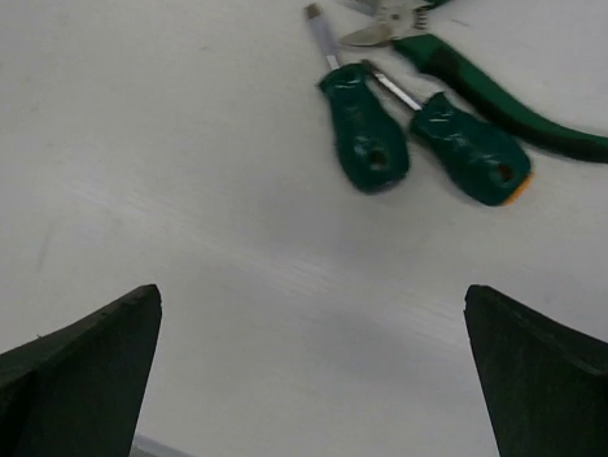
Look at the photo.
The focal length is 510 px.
Which direction, right or left as seen in the image, should the thin metal shaft at (318, 25) be nudged to get it farther from the screwdriver at (482, 159)? Answer: Left.
If the gripper moved sideways into the screwdriver at (482, 159), which side of the gripper, left or right, would trail behind the contact, as the camera sees it? Answer: Left.
